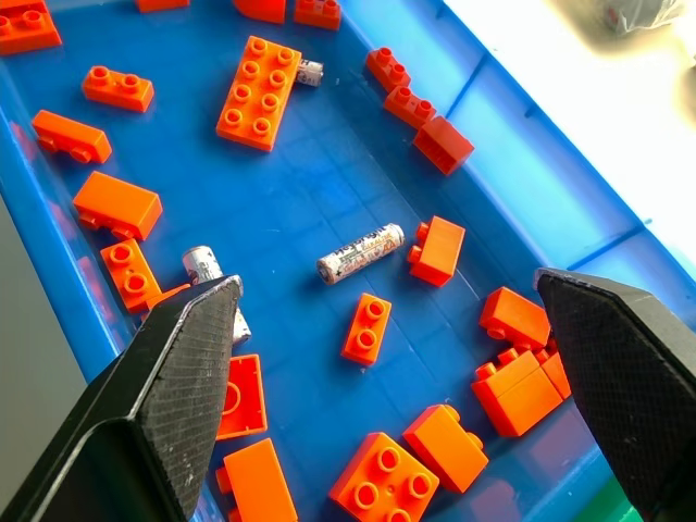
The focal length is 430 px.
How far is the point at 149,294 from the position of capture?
169 mm

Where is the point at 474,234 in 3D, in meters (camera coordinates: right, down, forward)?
(0.068, -0.014, 0.223)

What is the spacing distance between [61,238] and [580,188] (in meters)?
0.209

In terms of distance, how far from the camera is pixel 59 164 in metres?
0.188

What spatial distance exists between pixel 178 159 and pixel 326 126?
0.079m

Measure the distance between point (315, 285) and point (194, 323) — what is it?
0.122 meters

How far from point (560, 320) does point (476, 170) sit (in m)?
0.156

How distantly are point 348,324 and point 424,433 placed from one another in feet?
0.179

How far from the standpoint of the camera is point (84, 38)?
8.73 inches

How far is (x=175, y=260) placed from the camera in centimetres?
18.6

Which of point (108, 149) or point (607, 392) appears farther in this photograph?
point (108, 149)

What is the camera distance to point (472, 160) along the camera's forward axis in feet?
0.764

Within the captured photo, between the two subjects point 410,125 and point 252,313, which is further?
point 410,125

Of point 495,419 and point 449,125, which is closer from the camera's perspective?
point 495,419

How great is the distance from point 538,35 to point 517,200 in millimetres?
187

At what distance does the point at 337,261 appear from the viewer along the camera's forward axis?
18.8 centimetres

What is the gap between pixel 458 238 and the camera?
0.205 metres

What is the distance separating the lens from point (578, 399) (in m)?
0.086

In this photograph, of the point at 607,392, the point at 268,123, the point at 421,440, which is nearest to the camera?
the point at 607,392

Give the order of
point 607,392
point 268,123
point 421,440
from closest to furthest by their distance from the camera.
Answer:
1. point 607,392
2. point 421,440
3. point 268,123

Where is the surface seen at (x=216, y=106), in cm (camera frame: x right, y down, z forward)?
(-6.6, -8.1, 22.4)

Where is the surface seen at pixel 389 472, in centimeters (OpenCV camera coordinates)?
(1.7, 7.5, 15.1)

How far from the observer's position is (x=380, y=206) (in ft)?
0.723
